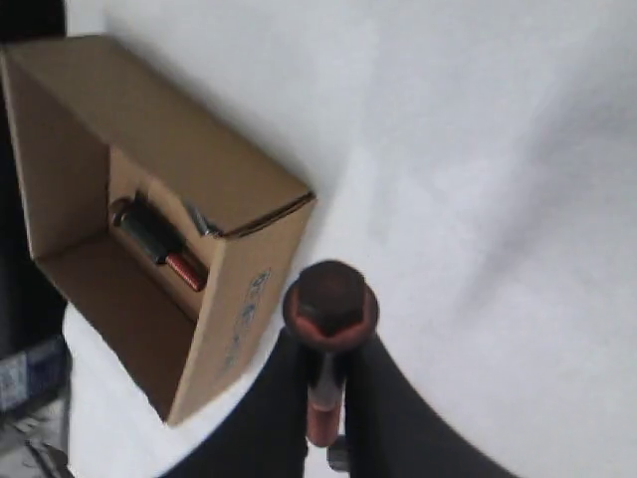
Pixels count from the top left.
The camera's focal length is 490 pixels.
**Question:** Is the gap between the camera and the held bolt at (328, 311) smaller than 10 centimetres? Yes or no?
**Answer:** yes

